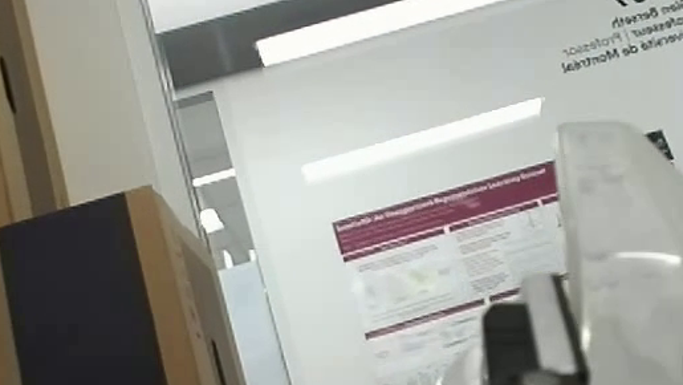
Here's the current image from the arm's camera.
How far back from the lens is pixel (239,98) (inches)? That's 95.1 inches.
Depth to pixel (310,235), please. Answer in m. 2.291 meters.
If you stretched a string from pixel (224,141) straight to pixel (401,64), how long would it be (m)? Approximately 0.467 meters.
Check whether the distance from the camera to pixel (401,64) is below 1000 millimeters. no
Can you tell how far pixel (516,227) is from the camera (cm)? About 226.9 centimeters from the camera.
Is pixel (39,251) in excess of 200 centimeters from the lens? no
